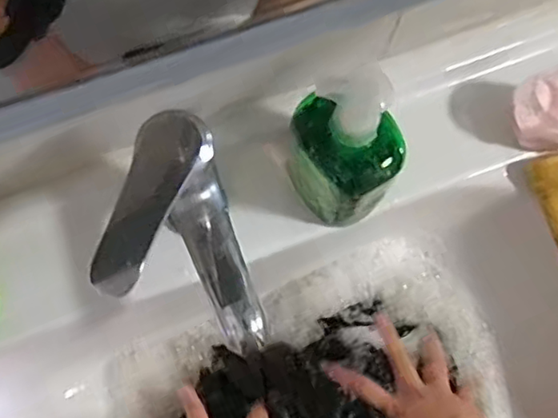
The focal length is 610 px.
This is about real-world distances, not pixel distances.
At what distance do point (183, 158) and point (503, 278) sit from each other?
0.372 metres

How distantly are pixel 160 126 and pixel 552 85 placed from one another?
1.147 ft

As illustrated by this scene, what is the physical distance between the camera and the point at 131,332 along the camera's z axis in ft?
1.947

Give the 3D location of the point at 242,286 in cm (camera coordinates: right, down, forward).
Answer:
(-2.3, 4.9, 38.5)

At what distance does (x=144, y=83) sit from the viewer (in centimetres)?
52.8

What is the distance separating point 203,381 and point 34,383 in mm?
154

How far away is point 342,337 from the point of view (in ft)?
1.867

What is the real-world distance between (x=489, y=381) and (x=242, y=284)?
12.02 inches

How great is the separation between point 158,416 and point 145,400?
0.066 feet

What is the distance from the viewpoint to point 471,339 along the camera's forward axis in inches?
22.92

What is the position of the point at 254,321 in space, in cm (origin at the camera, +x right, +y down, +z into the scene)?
(-1.5, 7.0, 37.8)

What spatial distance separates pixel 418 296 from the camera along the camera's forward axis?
59.5 cm

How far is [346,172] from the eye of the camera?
0.430 meters

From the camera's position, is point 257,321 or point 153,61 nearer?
point 257,321

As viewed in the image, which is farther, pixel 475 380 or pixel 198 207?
pixel 475 380

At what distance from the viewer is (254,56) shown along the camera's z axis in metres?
0.523

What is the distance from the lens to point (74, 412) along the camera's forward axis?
55.8 centimetres

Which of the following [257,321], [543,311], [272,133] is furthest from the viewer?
[543,311]

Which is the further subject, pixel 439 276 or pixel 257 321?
pixel 439 276

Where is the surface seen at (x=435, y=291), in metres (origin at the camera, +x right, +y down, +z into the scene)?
(0.148, 0.079, 0.594)

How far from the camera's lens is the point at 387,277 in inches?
23.64

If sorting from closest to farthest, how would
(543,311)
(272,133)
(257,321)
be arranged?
1. (257,321)
2. (272,133)
3. (543,311)

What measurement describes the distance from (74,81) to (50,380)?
0.273m
